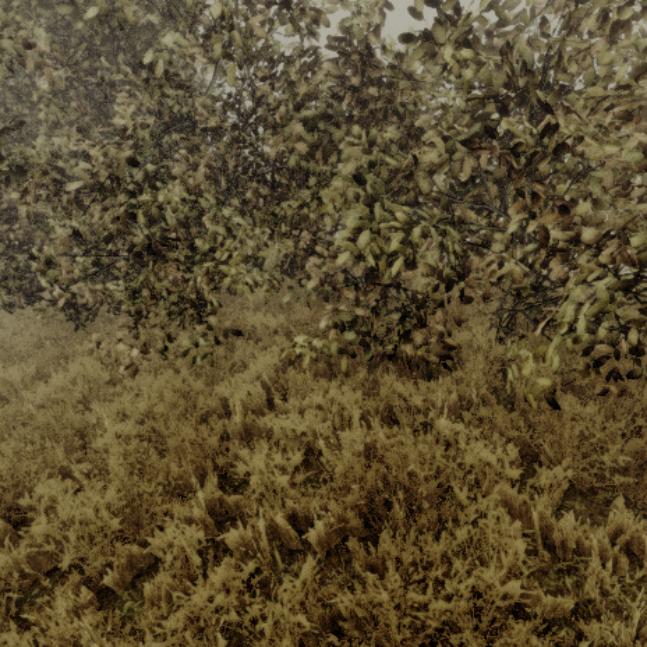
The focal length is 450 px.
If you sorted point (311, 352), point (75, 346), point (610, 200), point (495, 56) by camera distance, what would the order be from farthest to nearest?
point (75, 346)
point (311, 352)
point (495, 56)
point (610, 200)

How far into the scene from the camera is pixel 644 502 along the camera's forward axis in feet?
10.2

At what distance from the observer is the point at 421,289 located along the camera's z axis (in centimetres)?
329

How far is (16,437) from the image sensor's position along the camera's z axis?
4748 millimetres

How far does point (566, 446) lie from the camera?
324 cm

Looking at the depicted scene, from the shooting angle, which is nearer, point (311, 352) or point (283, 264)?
point (311, 352)

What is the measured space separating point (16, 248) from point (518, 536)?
27.0ft

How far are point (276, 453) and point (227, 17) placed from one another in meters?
3.21

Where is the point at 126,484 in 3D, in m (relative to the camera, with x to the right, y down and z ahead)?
(-1.49, 1.23, 3.46)

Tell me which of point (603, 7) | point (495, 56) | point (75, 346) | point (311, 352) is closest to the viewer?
point (603, 7)

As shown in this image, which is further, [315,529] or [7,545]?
[7,545]

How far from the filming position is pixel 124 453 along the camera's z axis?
4297 mm

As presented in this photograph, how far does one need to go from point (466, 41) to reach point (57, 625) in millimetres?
4902

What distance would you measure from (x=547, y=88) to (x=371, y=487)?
3.42 metres

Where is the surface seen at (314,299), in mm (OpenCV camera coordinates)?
(-112, -335, 6207)

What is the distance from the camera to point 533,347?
421 centimetres

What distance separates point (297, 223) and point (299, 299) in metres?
1.47

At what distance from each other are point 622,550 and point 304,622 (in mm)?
2085

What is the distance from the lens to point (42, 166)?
4.42 meters

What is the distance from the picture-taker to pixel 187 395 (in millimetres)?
5277

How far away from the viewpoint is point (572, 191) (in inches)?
153

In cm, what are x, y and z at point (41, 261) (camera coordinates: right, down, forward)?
(-251, -55, 412)

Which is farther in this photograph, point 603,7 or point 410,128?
point 410,128
